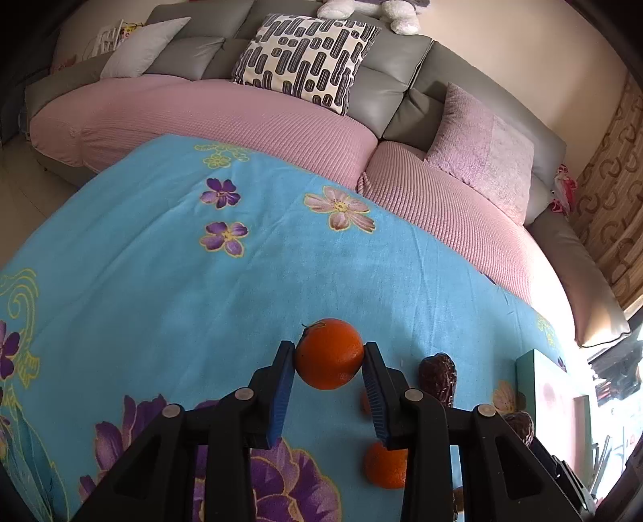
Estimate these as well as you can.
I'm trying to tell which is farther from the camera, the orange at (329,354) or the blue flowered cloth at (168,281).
It's the blue flowered cloth.
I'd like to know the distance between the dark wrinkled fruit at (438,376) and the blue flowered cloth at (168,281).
roughly 21.5 centimeters
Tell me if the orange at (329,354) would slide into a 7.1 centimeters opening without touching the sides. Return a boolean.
True
